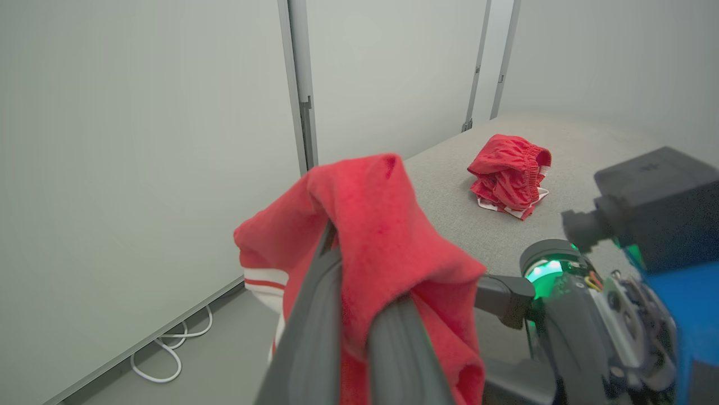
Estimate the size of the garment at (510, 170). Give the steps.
Physical span: about 13.4 cm
Edges: (498, 210), (521, 137)
Span in pixels = sqrt((521 - 498)^2 + (210 - 137)^2) = 77 px
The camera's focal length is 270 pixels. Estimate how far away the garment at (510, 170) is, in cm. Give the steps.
Distance = focal length * physical span / span in pixels = 270 * 13.4 / 77 = 47.0 cm
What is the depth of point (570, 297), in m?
0.129
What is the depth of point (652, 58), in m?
0.890
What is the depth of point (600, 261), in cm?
37.3
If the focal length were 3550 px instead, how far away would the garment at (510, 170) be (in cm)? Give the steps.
Distance = focal length * physical span / span in pixels = 3550 * 13.4 / 77 = 617.8 cm
